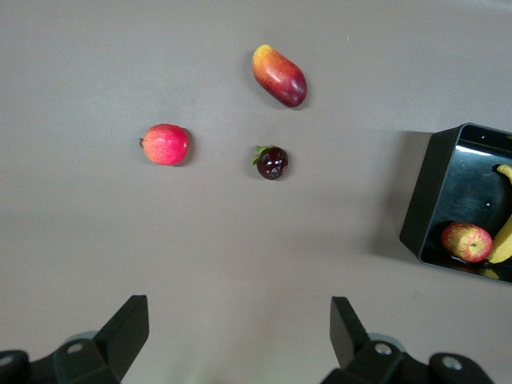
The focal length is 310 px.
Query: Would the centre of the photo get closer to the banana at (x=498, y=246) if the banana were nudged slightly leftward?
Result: yes
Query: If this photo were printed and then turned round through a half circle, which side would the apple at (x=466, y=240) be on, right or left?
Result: left
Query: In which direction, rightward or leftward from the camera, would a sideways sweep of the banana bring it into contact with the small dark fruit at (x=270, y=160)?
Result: leftward
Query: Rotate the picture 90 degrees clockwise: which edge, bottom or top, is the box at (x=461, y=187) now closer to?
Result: bottom
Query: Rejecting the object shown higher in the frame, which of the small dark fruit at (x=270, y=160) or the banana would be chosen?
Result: the banana
